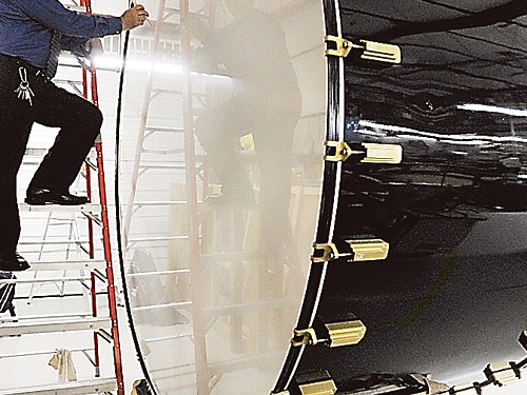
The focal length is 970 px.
Prompt: Give me a length estimate for the man's black shoe @ (53, 198).
Response: Measured end to end, the man's black shoe @ (53, 198) is approximately 1.1 ft.

Prompt: Please estimate how far the man's black shoe @ (53, 198) lies from the man's black pants @ (13, 141).
Response: The estimated distance from the man's black pants @ (13, 141) to the man's black shoe @ (53, 198) is 1.5 ft.

Prompt: distance camera the man's black pants
Response: The photo places the man's black pants at a depth of 15.3 ft.

Prompt: Depth of the man's blue shirt from the viewer?
Response: The man's blue shirt has a depth from the camera of 15.0 ft.

